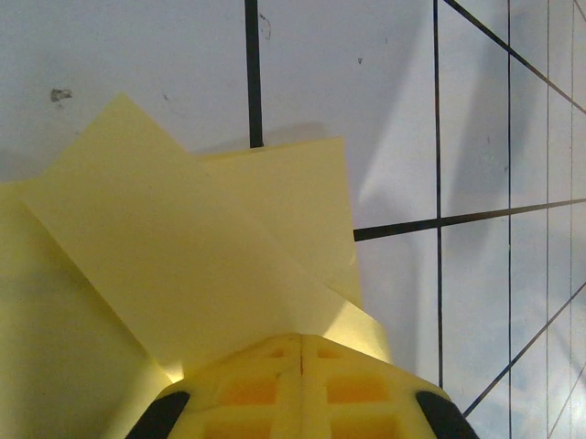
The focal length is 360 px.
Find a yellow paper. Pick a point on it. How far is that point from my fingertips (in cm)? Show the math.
Where the fingertips would meet: at (296, 353), depth ≈ 9.4 cm
Yellow paper: at (202, 283), depth ≈ 7.3 cm
Ahead = object depth - fingertip depth = 7.3 - 9.4 = -2.1 cm
Right of the fingertips ≈ -1.9 cm
Down from the fingertips ≈ -2.2 cm
Straight-line distance = √(ahead² + right² + down²) = √((-2.1)² + (-1.9)² + (-2.2)²) = 3.6 cm
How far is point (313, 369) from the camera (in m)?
0.072
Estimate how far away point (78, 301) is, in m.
0.063
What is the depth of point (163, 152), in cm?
7.0
